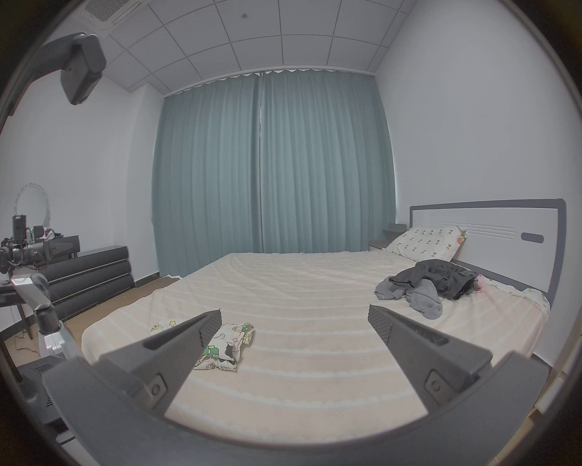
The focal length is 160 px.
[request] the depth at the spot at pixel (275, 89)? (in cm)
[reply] 162.6 cm
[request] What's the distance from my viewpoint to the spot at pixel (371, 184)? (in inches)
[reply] 68.6 in
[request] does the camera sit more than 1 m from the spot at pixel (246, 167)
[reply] Yes
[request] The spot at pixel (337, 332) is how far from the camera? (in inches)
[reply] 17.2 in
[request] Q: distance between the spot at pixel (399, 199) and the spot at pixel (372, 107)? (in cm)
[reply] 130.0 cm
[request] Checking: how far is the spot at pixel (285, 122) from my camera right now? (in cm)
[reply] 168.3 cm
